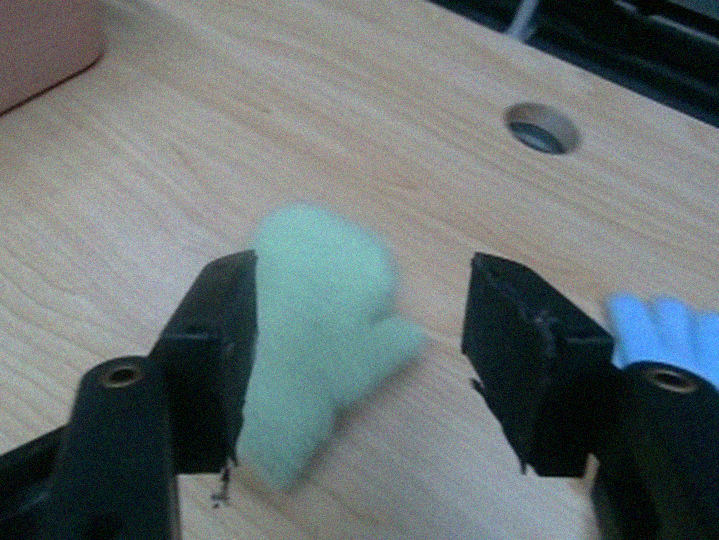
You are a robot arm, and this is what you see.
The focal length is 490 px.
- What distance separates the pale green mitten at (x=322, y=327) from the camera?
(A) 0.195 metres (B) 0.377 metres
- (A) 0.195 metres
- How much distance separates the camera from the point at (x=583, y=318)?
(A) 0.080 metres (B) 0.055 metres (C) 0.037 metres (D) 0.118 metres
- (A) 0.080 metres
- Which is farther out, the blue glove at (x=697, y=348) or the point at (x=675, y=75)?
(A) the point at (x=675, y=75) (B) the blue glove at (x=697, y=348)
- (A) the point at (x=675, y=75)
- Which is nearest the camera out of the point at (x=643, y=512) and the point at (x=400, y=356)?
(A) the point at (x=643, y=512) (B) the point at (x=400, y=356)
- (A) the point at (x=643, y=512)
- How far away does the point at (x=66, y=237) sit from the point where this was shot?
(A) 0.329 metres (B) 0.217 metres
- (B) 0.217 metres
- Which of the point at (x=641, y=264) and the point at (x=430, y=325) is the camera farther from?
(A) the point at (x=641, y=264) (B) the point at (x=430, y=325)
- (A) the point at (x=641, y=264)
